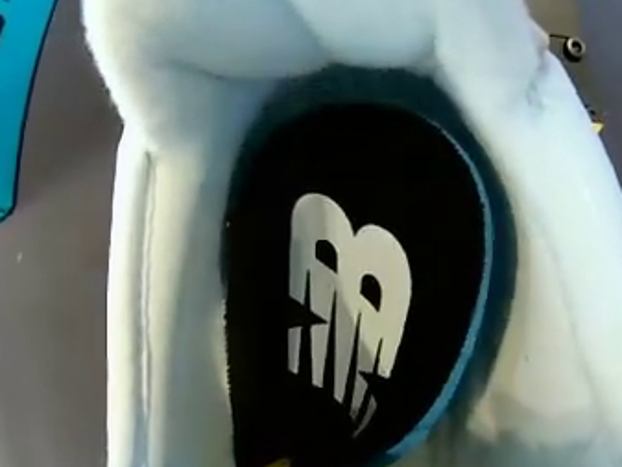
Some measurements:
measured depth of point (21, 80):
194 mm
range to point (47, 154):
183 mm
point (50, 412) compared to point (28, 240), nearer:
point (50, 412)
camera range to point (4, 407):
158 mm
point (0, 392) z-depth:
161 mm
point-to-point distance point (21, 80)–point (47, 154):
76 mm
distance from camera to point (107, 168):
167 mm
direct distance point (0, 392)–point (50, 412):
52 mm
